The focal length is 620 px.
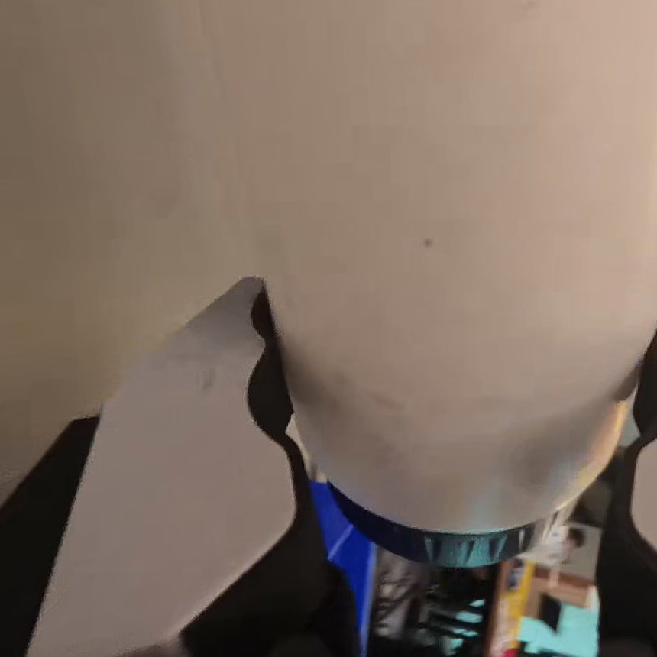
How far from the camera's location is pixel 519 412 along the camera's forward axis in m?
0.09

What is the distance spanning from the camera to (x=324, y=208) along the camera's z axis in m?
0.07

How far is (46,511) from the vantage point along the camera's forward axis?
0.08 metres

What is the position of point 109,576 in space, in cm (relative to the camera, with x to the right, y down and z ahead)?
(-2.2, 2.7, 7.4)

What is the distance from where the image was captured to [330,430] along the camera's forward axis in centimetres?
10.7

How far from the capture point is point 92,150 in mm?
287

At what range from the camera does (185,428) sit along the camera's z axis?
0.301 ft

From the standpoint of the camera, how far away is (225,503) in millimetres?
79

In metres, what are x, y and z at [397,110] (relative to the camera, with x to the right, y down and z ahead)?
(0.008, -0.022, 0.061)

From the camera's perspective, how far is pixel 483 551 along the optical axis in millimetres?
114

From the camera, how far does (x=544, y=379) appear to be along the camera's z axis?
8.3 centimetres
